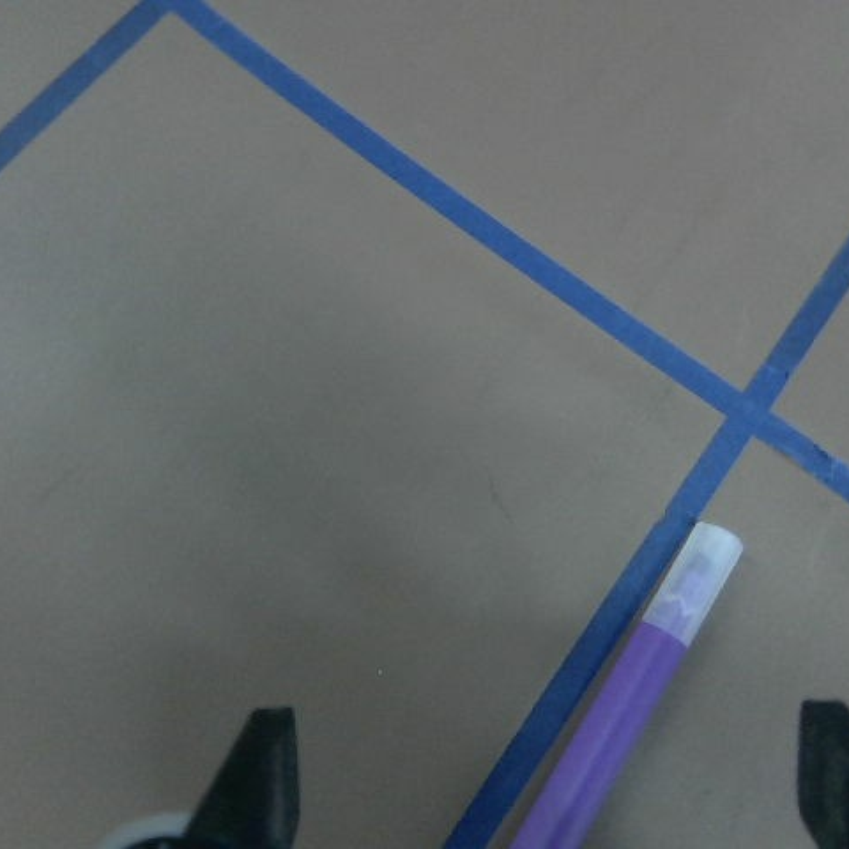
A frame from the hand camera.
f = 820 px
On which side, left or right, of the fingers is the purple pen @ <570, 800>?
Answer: Hmm, right.
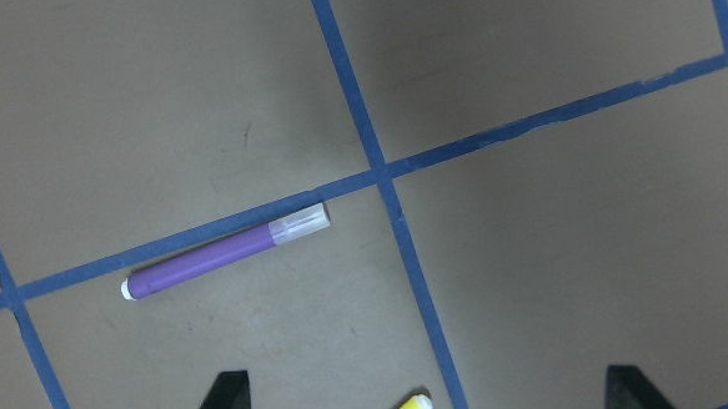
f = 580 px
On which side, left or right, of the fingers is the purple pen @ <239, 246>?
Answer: Hmm, left.
